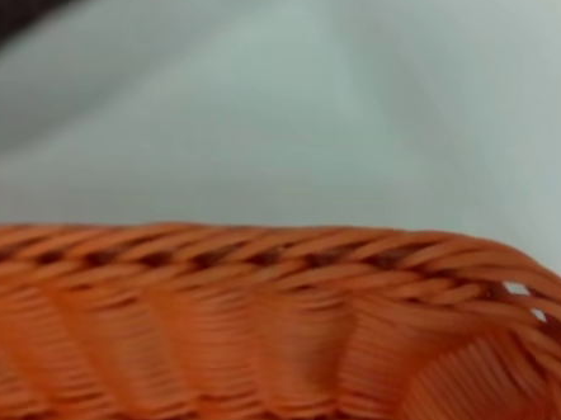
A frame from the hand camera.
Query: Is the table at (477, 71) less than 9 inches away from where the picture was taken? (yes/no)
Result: No
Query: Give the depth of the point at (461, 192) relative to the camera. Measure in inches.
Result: 11.7 inches
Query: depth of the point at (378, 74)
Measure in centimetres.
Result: 30.9 centimetres
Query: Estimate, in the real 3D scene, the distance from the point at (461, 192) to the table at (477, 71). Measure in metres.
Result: 0.051 metres
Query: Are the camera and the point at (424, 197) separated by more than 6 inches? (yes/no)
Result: Yes
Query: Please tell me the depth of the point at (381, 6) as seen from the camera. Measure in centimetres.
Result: 31.5 centimetres
